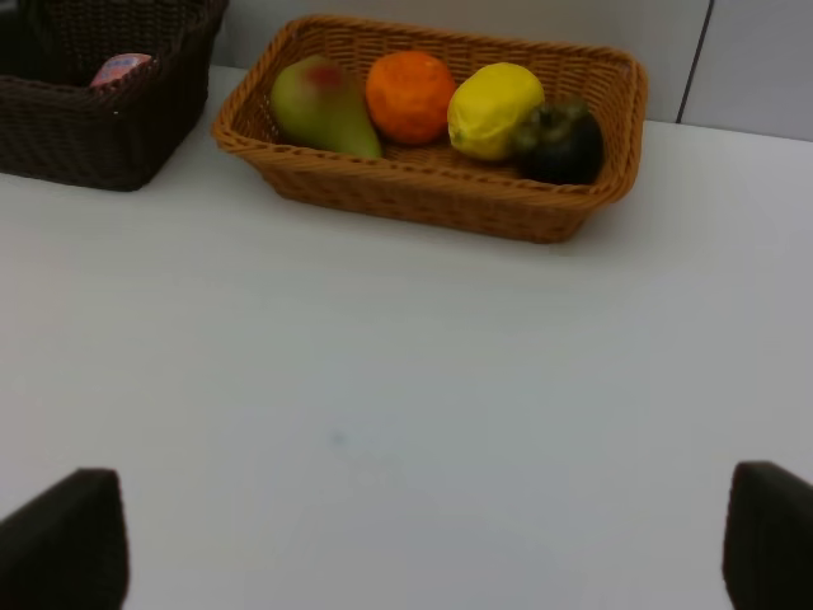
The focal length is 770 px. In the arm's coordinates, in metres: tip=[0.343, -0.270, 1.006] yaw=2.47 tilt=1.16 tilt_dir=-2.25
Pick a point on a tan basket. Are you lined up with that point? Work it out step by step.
Tan basket: at (419, 191)
Spot straight below the gripper: below the image
Gap right in the image ≈ 0.022 m
Gap up in the image ≈ 0.356 m
Image right, in the arm's axes = (cos(yaw), sin(yaw)) = (cos(2.47), sin(2.47)) = (-0.783, 0.622)
Image up, in the arm's axes = (-sin(yaw), cos(yaw)) = (-0.622, -0.783)
Move = gap right * image right + gap up * image up = 0.022 * (-0.783, 0.622) + 0.356 * (-0.622, -0.783) = (-0.239, -0.265) m
New position = tip + move = (0.343, -0.270) + (-0.239, -0.265) = (0.104, -0.535) m
Distance to move = sqrt((-0.239)^2 + (-0.265)^2) = 0.357 m
Lined up (within 0.02 m)? 0.357 >= 0.02, so no
